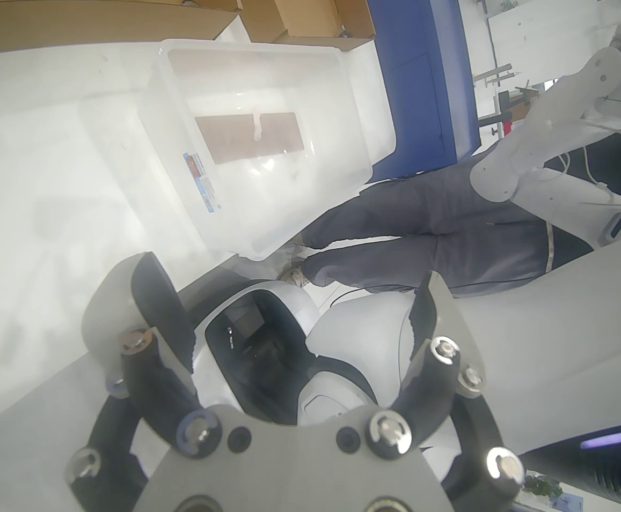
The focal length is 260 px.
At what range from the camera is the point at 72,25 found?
19.1 cm

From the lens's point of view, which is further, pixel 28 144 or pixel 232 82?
pixel 232 82

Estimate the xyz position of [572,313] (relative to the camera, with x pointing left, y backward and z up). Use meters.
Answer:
(-0.314, -0.299, -0.068)

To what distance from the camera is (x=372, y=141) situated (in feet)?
2.180

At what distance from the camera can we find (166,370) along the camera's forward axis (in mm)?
69

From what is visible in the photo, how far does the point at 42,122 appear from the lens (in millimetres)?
197

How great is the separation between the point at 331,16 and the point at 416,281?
2.398 feet

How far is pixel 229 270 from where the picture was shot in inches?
43.09

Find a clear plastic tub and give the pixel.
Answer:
[249,50]

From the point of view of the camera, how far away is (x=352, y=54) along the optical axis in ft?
1.982

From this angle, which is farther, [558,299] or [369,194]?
[369,194]

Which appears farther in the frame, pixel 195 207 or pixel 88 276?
pixel 195 207

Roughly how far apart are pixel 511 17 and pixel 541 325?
7.884 m

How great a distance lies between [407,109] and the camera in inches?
31.09

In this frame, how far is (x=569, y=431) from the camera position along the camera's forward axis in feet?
0.902

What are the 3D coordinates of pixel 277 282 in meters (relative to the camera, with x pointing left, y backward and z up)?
(0.117, -0.919, -0.094)

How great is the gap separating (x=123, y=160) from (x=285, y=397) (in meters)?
0.808

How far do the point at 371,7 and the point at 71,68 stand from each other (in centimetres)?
83.4
